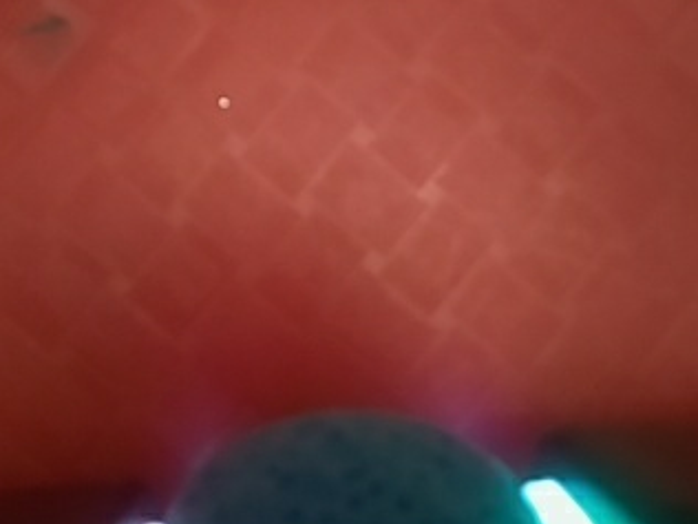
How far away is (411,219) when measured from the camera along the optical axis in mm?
62

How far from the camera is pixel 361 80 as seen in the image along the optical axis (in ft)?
0.20

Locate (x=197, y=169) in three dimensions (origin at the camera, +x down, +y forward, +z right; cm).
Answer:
(-0.8, 6.1, -1.3)

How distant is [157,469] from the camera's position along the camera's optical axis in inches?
2.38

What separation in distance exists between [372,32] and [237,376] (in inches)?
1.22

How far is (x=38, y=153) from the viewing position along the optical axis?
2.34 inches

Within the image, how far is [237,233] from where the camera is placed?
6.1cm

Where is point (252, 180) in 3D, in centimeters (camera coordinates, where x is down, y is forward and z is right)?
(-0.7, 6.1, -0.8)

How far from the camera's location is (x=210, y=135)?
61mm

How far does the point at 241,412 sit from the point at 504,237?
2.7 cm

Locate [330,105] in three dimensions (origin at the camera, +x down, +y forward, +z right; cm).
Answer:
(-1.3, 6.1, -0.2)

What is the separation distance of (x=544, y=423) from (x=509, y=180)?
0.02 metres

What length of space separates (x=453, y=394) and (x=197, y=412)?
0.02 m

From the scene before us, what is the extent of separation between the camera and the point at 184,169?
6.0cm

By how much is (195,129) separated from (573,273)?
34 millimetres

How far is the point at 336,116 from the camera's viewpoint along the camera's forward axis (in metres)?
0.06

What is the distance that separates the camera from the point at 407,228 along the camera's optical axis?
0.06 m
